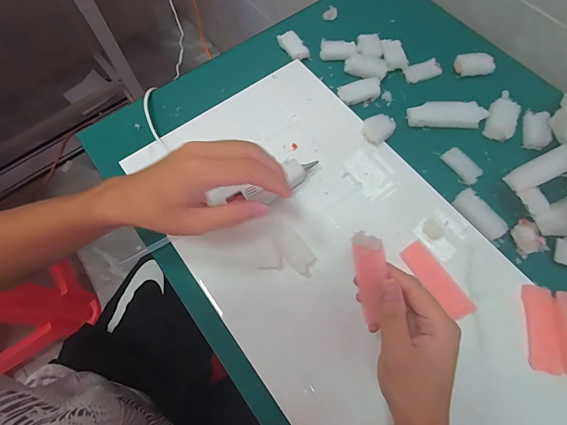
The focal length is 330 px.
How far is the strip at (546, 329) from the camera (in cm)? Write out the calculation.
Endpoints: (540, 287), (550, 374)
Physical span ≈ 9.1 cm
Span in the image = sqrt((550 - 540)^2 + (374 - 287)^2) = 88 px
Depth = focal length * physical span / span in the image = 330 * 9.1 / 88 = 34.1 cm
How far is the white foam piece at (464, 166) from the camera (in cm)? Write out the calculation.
Endpoints: (447, 150), (476, 181)
Physical span ≈ 5.6 cm
Span in the image = sqrt((476 - 447)^2 + (181 - 150)^2) = 42 px
Depth = focal length * physical span / span in the image = 330 * 5.6 / 42 = 44.0 cm
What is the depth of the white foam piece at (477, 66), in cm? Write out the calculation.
Endpoints: (453, 66), (494, 62)
Physical span ≈ 6.2 cm
Span in the image = sqrt((494 - 453)^2 + (66 - 62)^2) = 41 px
Depth = focal length * physical span / span in the image = 330 * 6.2 / 41 = 49.9 cm
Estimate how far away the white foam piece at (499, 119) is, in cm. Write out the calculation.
Endpoints: (507, 90), (492, 139)
Physical span ≈ 7.0 cm
Span in the image = sqrt((507 - 492)^2 + (139 - 90)^2) = 51 px
Depth = focal length * physical span / span in the image = 330 * 7.0 / 51 = 45.3 cm
